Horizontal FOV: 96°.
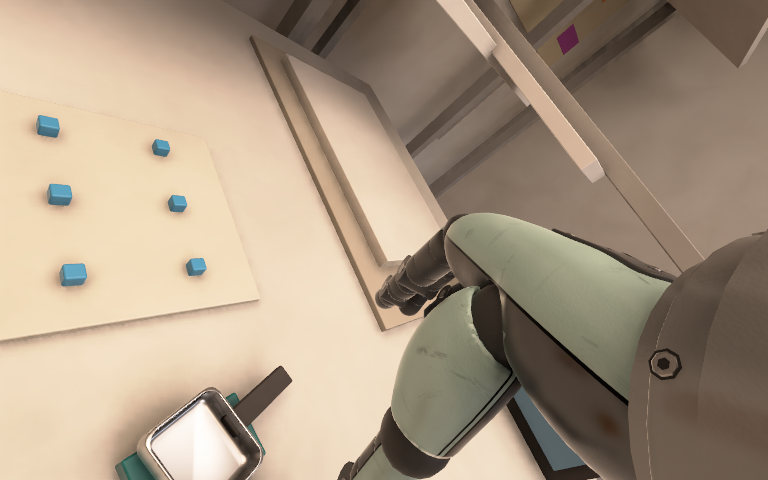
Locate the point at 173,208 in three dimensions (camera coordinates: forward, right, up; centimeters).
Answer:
(37.0, -22.3, 3.3)

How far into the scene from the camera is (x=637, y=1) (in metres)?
1.80

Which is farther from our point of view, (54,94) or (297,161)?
(297,161)

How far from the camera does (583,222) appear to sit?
2094mm

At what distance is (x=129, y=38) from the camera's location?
0.48m

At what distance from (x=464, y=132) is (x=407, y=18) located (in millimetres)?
1039

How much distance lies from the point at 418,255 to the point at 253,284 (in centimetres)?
29.2

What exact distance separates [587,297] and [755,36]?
1.94 meters

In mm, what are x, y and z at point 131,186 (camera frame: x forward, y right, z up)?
(358, -259, 55)

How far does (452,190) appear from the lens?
8.517 feet

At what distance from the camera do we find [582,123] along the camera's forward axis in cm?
74.1

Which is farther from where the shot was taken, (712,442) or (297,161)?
(297,161)

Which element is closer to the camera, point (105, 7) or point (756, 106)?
point (105, 7)

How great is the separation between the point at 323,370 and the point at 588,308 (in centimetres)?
39.3

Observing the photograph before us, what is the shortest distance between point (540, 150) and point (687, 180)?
76.0cm

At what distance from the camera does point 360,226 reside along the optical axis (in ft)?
2.00

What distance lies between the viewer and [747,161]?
1685mm

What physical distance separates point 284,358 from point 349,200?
0.32 m

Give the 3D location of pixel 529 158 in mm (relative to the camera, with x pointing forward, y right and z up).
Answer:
(2275, 949, 531)

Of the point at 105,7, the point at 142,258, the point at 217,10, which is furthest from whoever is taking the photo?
the point at 217,10

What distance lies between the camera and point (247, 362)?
13.90 inches

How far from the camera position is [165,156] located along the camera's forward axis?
0.41 meters

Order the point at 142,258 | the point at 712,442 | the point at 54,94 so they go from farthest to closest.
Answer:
the point at 54,94 → the point at 142,258 → the point at 712,442
